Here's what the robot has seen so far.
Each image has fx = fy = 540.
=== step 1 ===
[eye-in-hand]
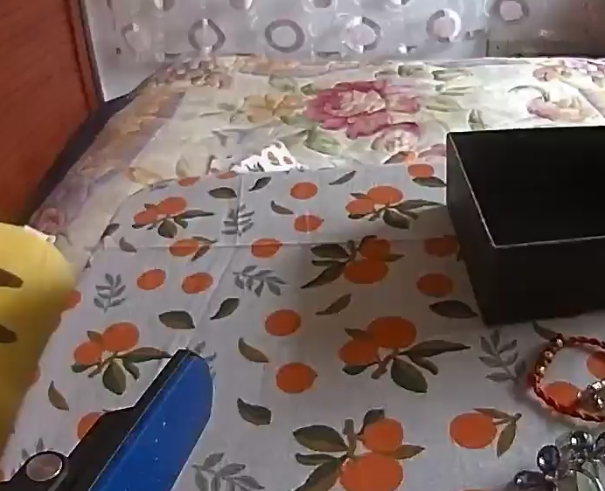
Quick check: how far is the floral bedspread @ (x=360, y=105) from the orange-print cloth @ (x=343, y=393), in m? roughly 1.025 meters
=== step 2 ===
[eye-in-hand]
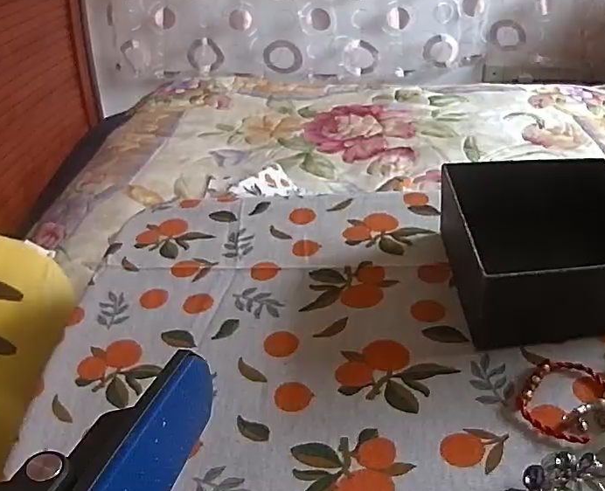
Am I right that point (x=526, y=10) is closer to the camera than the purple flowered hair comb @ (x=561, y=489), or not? no
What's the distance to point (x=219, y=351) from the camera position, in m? roughly 0.320 meters
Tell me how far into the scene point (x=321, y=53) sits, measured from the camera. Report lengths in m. roughly 2.094 meters
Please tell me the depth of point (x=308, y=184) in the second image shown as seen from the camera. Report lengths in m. roughly 1.042 meters
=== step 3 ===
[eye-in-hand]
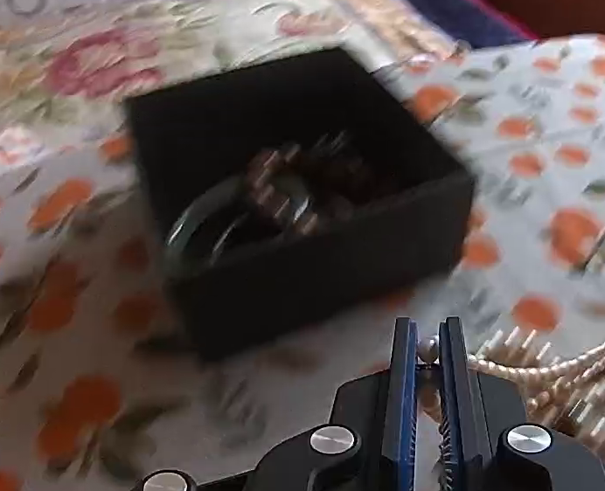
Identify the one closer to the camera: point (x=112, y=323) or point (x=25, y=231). point (x=112, y=323)
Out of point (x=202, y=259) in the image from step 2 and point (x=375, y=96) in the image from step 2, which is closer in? point (x=202, y=259) in the image from step 2
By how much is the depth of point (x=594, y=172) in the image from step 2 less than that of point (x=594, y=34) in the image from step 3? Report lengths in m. 0.966 meters
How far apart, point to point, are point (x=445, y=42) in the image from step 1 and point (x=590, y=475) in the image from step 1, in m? roughly 2.105 meters
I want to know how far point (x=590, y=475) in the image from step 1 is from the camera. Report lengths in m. roughly 0.200 meters
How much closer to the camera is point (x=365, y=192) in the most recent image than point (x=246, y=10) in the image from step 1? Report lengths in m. 1.769 meters
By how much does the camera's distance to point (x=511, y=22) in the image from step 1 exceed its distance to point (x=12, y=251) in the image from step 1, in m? roughly 1.406 meters
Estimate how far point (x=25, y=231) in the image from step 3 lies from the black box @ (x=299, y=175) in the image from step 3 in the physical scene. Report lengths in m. roughly 0.161 meters
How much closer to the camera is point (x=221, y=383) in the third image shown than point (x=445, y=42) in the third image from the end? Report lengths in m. 1.823 meters
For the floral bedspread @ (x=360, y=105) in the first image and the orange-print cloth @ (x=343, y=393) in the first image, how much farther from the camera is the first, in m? roughly 0.939 meters
